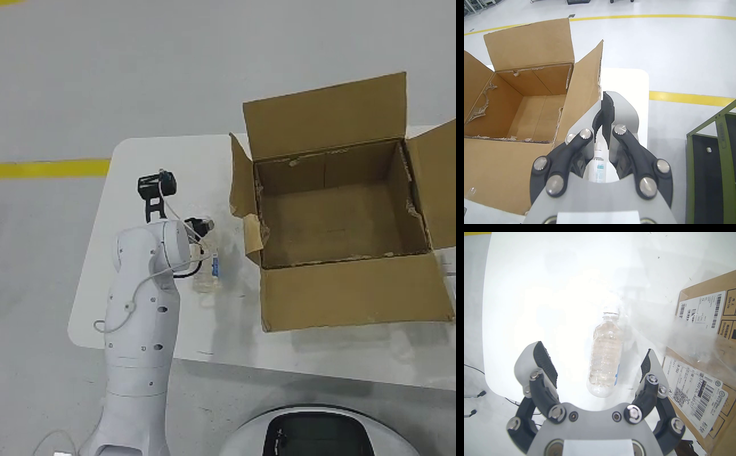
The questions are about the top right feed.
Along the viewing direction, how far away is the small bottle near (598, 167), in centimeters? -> about 35.2 centimeters
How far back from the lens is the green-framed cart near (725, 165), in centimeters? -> about 44.7 centimeters
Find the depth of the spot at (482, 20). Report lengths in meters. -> about 2.736 meters
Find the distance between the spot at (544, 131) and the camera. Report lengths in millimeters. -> about 462 millimeters
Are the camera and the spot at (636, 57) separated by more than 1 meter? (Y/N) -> Y
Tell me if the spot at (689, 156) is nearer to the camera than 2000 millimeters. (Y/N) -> Y
